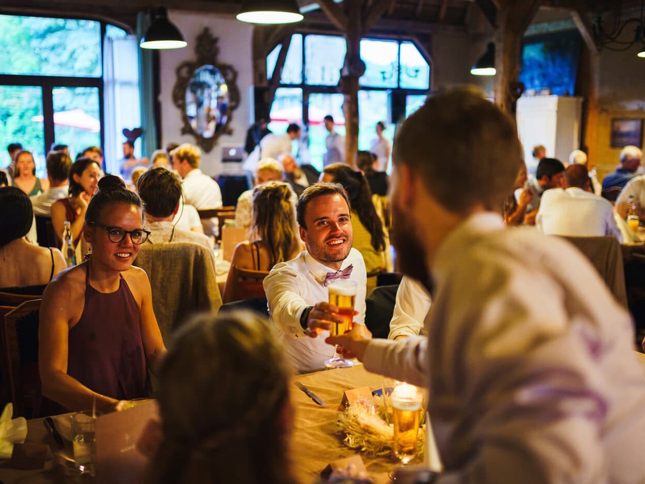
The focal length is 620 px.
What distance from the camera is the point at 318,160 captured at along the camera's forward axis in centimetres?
1388

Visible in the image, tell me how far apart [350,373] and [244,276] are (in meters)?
1.20

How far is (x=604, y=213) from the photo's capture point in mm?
5200

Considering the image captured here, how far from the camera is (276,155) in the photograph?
31.9 ft

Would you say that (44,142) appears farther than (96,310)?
Yes

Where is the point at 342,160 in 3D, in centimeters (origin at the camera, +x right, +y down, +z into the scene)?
(38, -150, 1150)

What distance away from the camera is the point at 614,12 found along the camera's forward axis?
38.5 ft

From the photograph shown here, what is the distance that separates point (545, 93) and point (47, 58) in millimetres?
9439

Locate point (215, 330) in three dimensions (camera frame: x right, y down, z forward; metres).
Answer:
(-0.13, 0.11, 0.74)

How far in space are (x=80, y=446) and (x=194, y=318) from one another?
79 centimetres

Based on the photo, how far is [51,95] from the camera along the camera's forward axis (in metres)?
10.7

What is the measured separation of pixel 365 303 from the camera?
2.77 metres

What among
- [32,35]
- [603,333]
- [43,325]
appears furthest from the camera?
[32,35]

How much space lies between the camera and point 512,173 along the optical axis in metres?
0.88

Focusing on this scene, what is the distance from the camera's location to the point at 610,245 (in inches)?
179

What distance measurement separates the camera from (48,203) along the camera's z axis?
5.23 metres

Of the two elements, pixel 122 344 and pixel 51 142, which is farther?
pixel 51 142

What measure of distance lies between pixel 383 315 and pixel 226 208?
11.1 feet

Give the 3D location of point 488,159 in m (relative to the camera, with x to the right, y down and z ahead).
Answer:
(0.22, -0.11, 0.84)

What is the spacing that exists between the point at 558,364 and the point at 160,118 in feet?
35.6

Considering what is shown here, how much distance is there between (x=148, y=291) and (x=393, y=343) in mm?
1271

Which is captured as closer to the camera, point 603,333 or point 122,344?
point 603,333

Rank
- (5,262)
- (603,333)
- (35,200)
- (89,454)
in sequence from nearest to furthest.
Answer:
1. (603,333)
2. (89,454)
3. (5,262)
4. (35,200)
